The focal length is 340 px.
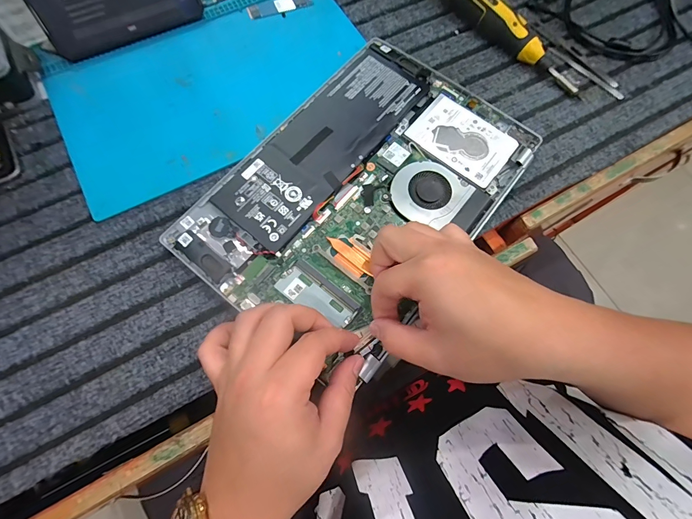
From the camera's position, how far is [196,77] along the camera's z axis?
376mm

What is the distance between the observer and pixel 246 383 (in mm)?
213

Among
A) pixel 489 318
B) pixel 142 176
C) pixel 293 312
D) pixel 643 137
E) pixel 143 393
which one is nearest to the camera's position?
pixel 489 318

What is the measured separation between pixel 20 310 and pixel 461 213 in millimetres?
404

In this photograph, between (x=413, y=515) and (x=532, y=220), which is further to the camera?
(x=532, y=220)

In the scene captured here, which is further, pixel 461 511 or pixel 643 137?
pixel 643 137

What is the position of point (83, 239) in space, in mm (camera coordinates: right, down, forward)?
(-247, -19, 318)

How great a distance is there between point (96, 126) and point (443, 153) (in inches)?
14.02

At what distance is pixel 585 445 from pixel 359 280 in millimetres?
205

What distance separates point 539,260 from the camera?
0.517 m

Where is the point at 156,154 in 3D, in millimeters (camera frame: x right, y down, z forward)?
(-195, -108, 347)

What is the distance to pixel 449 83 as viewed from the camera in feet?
1.218

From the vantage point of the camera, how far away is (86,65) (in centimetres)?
37.7

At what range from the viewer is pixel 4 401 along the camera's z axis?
10.73 inches

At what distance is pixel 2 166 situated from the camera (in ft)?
1.064

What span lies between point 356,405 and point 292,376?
26.6 centimetres

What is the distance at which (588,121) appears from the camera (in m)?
0.379

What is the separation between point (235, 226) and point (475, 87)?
0.311 metres

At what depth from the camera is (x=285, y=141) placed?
33.9cm

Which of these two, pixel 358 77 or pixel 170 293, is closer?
pixel 170 293

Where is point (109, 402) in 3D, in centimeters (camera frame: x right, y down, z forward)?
(-19.3, 11.7, 27.7)

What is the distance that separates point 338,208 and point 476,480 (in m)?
0.253

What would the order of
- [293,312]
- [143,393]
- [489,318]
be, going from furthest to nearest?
[143,393], [293,312], [489,318]
